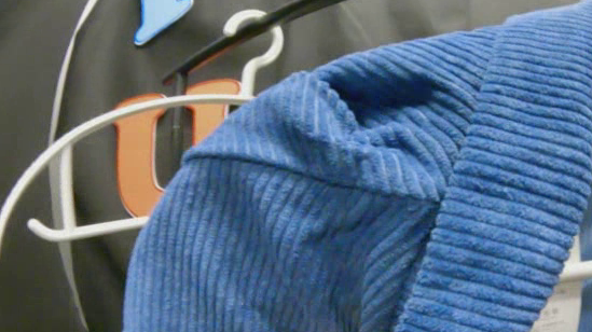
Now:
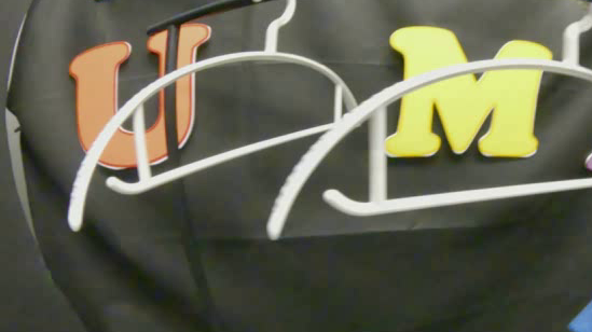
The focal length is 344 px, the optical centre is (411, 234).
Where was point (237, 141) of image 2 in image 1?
hidden
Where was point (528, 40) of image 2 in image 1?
hidden
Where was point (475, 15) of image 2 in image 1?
hidden
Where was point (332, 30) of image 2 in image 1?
hidden
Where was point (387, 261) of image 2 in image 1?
out of view
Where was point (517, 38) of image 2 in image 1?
hidden
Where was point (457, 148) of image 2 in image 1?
hidden
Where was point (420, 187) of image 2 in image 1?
hidden
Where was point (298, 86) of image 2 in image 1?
hidden
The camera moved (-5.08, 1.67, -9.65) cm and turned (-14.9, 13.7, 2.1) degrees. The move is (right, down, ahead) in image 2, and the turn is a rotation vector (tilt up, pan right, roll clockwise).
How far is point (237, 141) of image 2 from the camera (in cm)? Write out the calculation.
In image 1: hidden, so can't triangulate
Depth: about 53.2 cm
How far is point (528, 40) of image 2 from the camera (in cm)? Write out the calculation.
In image 1: hidden, so can't triangulate
Depth: about 57.8 cm
